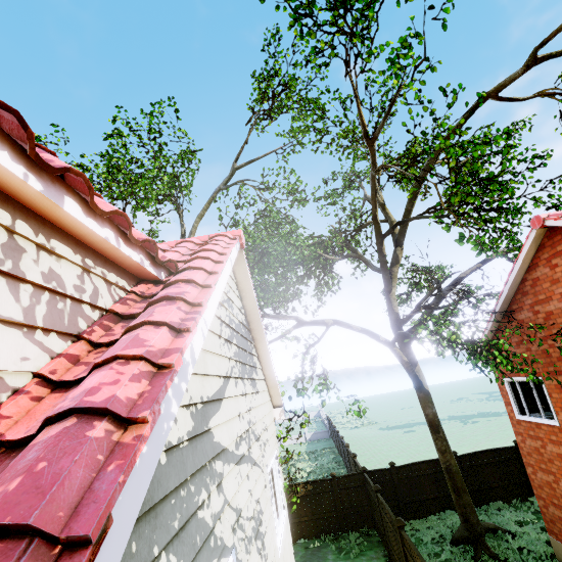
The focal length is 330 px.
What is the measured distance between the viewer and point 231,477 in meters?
3.55

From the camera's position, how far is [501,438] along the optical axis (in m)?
25.7

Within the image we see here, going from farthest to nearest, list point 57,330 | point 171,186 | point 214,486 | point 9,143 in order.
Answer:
point 171,186 > point 214,486 > point 57,330 > point 9,143

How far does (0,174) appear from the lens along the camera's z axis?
1696 millimetres

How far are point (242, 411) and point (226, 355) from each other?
994mm

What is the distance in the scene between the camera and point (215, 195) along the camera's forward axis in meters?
21.2

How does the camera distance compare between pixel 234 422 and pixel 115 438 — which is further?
pixel 234 422

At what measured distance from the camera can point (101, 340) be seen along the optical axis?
221cm

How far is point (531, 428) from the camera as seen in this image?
411 inches

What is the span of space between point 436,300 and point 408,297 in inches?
148

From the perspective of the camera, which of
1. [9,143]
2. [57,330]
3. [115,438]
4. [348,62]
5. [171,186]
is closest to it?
[115,438]

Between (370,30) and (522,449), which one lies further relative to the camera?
(522,449)

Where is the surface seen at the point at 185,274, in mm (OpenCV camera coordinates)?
(-910, -57, 3145)

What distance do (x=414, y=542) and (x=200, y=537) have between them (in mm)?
14776

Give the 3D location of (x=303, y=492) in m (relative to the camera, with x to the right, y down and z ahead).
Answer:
(1.11, 10.16, 15.44)

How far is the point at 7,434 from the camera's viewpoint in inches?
56.1

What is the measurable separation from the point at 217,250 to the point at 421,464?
16456 mm

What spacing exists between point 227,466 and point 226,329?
5.75ft

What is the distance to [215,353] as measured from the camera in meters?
3.74

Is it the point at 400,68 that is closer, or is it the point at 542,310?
the point at 400,68

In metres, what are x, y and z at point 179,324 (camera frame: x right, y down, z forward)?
(-0.69, 0.30, 2.24)

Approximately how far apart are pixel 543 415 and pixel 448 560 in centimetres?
645

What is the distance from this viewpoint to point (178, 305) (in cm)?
249
